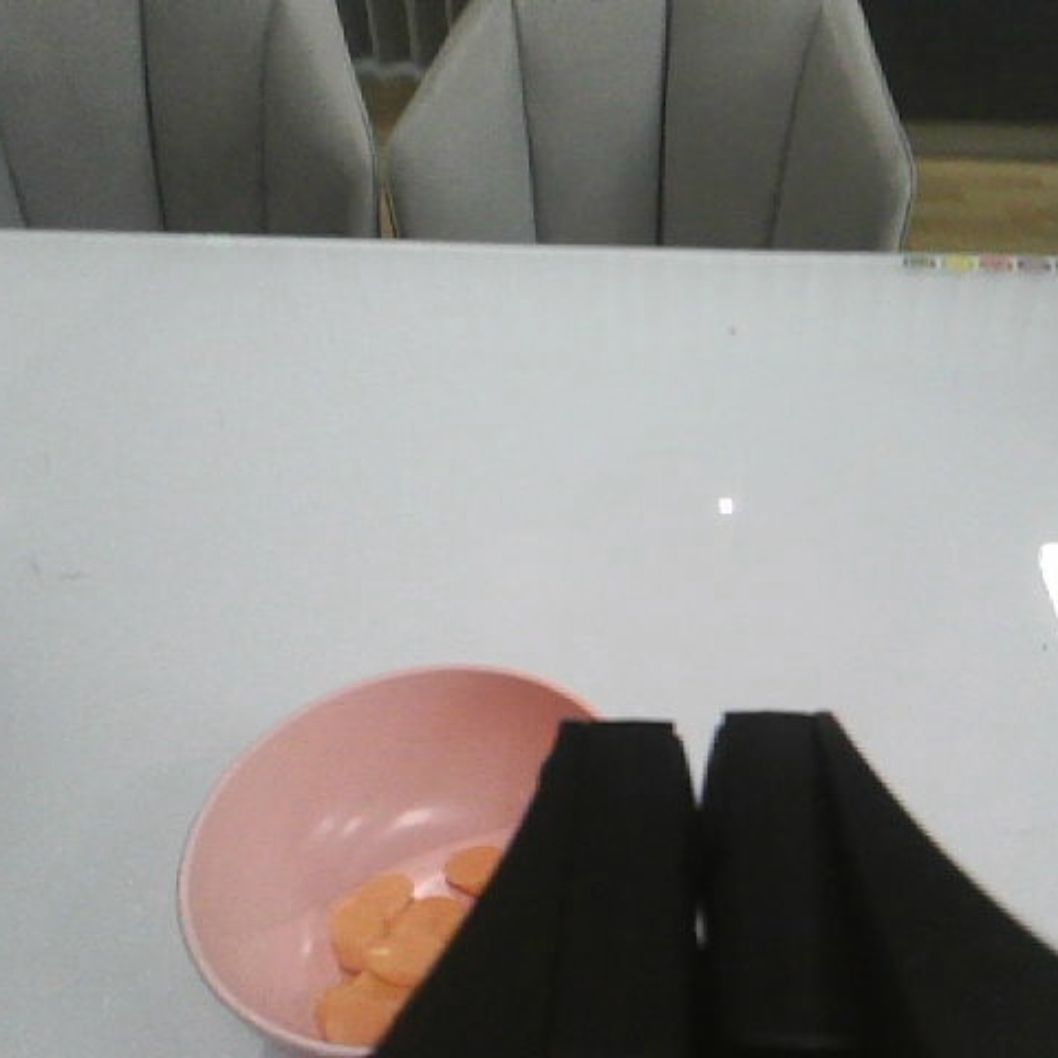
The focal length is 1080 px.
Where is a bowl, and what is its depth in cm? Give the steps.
Pixel: (411, 765)
Edge pixels: (247, 750), (442, 882)
Apparent span = sqrt((442 - 247)**2 + (882 - 750)**2) = 235 px
True span ~ 7.9 cm
Depth = focal length * true span / apparent span = 1080 * 7.9 / 235 = 36.3 cm
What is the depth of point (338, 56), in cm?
97.6
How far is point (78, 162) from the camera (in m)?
1.043
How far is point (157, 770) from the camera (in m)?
0.417
